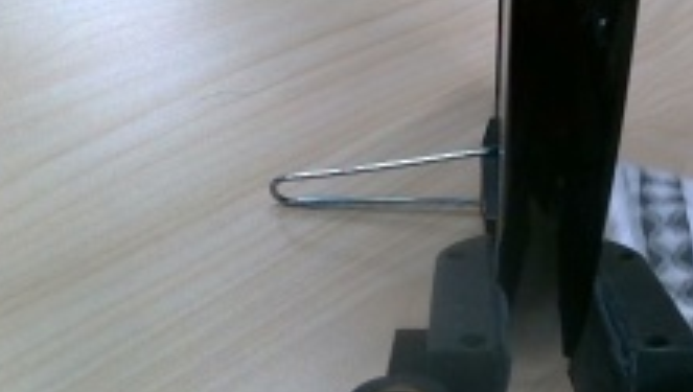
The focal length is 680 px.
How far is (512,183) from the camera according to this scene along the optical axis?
0.255 ft

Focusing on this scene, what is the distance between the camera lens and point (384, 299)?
0.21 metres

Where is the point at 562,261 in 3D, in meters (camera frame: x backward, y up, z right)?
(-0.082, -0.008, 0.027)

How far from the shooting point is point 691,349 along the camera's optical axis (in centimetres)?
7.0

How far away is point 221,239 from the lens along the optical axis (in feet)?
0.74

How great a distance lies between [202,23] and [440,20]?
0.10m

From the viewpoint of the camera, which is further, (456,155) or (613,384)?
(456,155)

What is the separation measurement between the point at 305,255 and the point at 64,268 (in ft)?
0.23

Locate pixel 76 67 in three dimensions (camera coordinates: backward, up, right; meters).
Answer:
(-0.271, 0.046, -0.095)

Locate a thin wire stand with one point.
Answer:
(368, 183)

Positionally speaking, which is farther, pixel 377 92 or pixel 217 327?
pixel 377 92

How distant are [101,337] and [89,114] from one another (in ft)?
0.29

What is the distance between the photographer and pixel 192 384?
194 mm

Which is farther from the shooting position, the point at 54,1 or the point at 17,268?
the point at 54,1

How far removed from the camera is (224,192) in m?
0.24

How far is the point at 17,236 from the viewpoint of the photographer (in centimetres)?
22.3

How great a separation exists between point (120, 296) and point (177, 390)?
35mm

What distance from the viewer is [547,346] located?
0.09 meters
